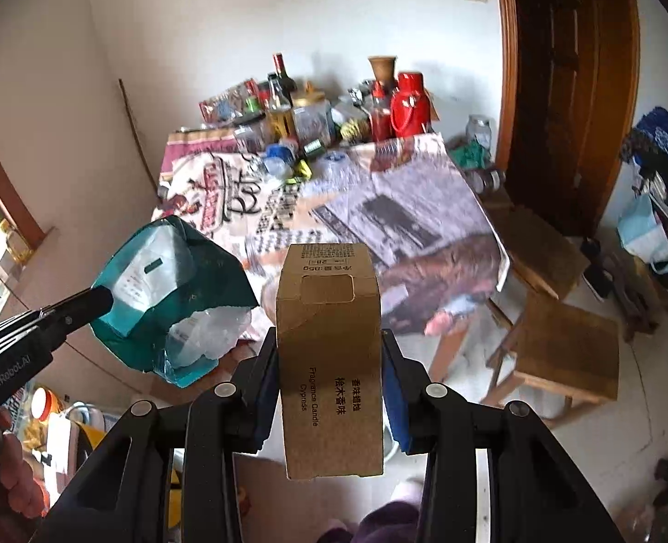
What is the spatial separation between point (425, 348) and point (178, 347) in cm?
103.4

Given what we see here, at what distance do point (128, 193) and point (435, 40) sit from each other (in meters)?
1.323

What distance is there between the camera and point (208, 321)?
174 mm

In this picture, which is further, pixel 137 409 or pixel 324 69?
pixel 324 69

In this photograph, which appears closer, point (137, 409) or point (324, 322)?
point (137, 409)

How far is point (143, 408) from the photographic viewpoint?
0.061 meters

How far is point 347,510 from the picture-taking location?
689 mm

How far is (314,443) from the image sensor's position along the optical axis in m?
0.094

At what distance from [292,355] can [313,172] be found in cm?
60.1

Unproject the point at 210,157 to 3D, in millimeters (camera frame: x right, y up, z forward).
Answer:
(-330, 305, 662)

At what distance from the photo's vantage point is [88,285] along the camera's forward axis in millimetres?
726

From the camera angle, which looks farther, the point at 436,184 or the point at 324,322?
the point at 436,184

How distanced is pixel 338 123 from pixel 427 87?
0.397 meters

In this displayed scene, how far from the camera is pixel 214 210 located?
0.598 meters

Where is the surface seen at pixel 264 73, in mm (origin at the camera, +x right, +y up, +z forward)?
(-241, 700, 803)

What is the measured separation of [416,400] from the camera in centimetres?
7.4

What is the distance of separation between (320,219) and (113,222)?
92.0 cm

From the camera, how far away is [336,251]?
4.86 inches

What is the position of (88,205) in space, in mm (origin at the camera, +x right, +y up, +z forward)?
(-893, 239, 720)

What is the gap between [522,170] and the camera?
1.634 meters

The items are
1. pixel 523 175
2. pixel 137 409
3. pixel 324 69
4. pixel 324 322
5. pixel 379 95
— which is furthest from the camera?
pixel 523 175

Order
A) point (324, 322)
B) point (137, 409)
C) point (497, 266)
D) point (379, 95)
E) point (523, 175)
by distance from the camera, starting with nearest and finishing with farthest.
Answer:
point (137, 409), point (324, 322), point (497, 266), point (379, 95), point (523, 175)

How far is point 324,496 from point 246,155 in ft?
3.551
